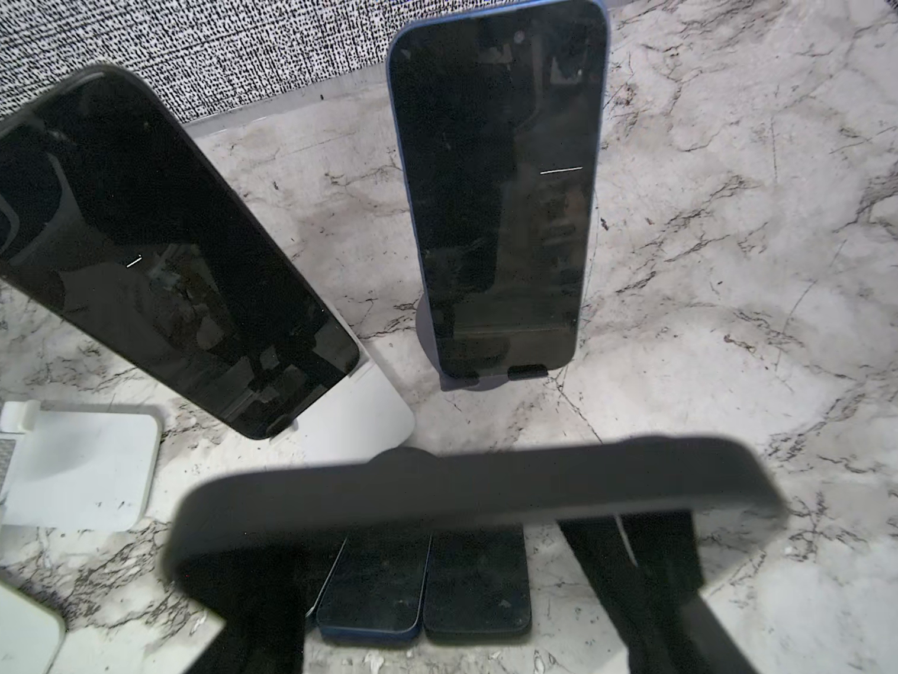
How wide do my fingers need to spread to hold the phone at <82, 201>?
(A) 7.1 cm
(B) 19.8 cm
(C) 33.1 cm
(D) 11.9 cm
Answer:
(A)
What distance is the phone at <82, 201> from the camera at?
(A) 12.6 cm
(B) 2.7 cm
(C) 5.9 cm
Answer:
(A)
